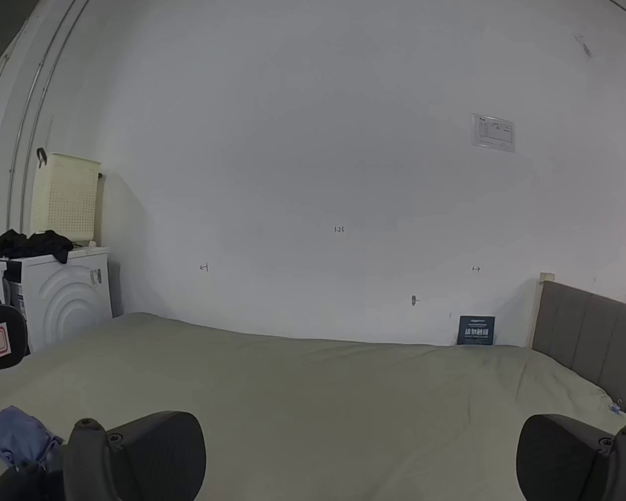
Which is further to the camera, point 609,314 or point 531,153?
point 531,153

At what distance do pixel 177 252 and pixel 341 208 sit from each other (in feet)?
2.749

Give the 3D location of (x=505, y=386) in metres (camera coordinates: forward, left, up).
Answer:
(0.638, -0.570, -0.409)

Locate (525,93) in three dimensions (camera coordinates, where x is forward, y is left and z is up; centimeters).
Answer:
(98.3, -99.3, 82.8)

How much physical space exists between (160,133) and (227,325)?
1.089 m

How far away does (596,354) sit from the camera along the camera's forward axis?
0.516 metres

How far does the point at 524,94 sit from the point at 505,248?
809 millimetres

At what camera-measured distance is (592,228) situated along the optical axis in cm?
93.0

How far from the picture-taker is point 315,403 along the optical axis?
65.2cm

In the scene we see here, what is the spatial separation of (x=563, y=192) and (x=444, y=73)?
81.8 centimetres

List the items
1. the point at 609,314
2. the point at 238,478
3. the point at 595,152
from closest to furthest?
the point at 238,478
the point at 609,314
the point at 595,152

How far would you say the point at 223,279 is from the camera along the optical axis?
50.88 inches

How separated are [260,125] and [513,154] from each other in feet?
3.866

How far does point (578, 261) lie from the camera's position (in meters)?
0.954

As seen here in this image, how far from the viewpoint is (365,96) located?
3.745 ft

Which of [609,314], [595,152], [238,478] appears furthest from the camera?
[595,152]

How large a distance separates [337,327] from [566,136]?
4.942ft

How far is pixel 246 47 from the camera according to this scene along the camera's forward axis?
1.244 m

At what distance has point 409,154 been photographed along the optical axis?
1115mm

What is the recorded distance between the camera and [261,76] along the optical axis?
1231 mm

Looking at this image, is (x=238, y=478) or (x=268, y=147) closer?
(x=238, y=478)

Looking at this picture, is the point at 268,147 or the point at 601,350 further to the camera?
the point at 268,147

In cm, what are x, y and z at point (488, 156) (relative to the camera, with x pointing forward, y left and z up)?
(104.4, -75.8, 44.3)
